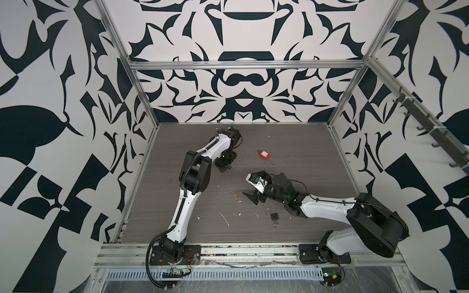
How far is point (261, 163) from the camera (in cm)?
104.9
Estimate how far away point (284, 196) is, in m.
0.668
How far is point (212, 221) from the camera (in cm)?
85.1
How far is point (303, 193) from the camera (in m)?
0.677
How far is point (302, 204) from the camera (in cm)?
62.7
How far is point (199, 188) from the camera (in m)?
0.626
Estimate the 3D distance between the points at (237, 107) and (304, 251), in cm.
84.5
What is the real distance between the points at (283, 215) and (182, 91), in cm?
87.7
